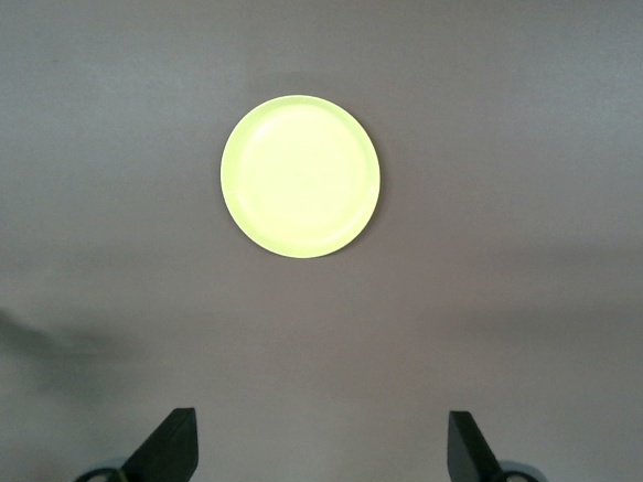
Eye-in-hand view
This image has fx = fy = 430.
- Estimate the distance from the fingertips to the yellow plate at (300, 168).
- 38.2 cm
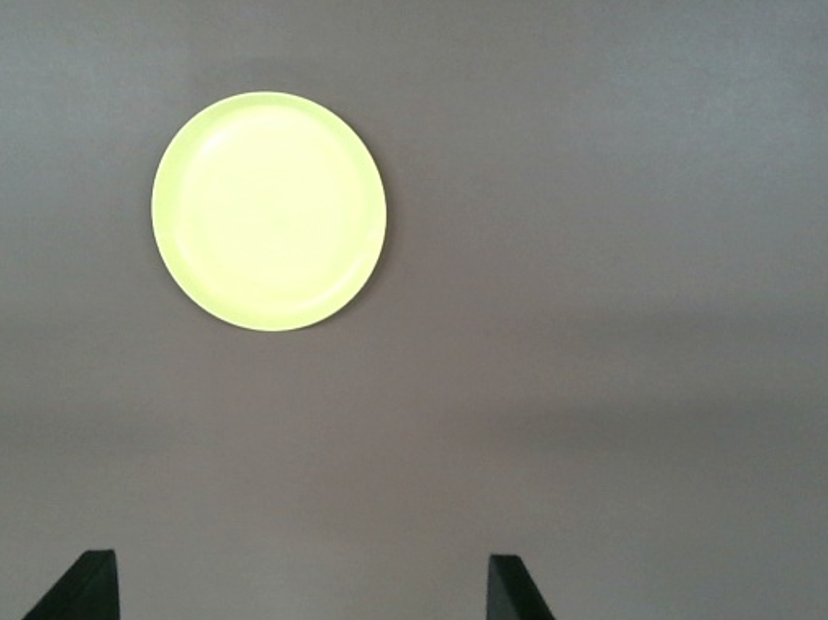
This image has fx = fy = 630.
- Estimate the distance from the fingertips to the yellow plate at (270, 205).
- 38.1 cm
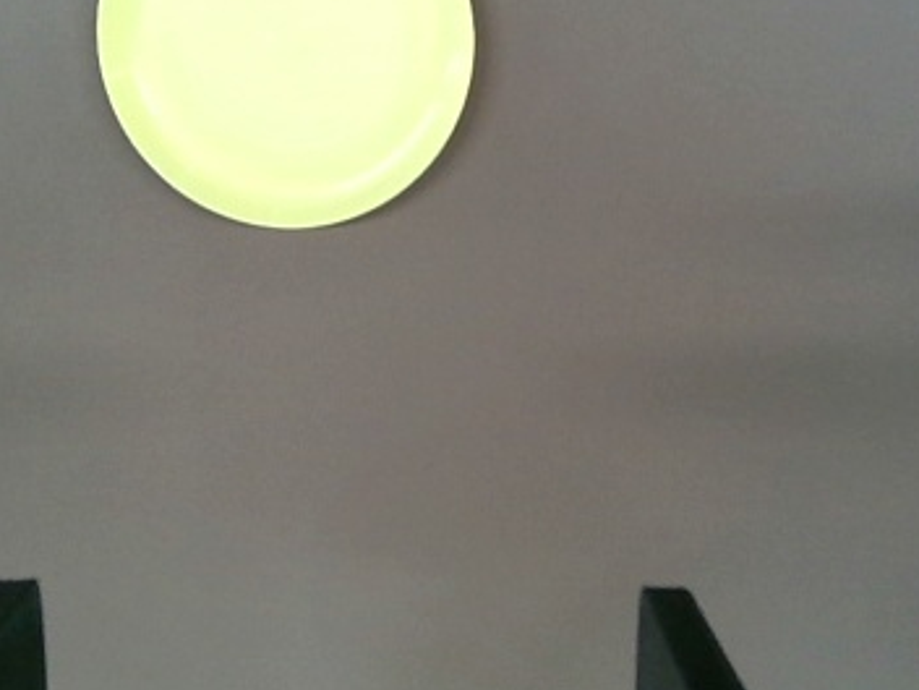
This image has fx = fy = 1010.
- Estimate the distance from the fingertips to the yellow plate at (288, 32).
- 38.0 cm
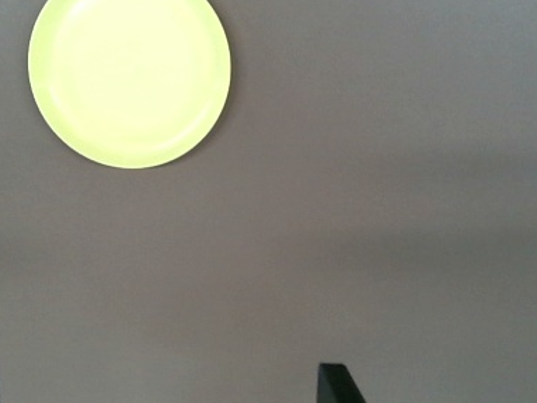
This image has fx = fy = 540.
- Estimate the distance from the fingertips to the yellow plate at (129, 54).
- 38.2 cm
